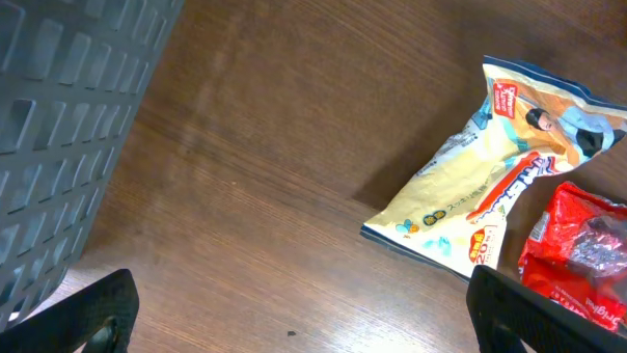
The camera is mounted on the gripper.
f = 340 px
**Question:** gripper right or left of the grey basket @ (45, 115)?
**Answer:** right

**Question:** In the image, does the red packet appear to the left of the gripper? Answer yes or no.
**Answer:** no

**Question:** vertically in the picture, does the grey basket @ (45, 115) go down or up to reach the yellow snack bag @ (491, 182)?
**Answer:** down

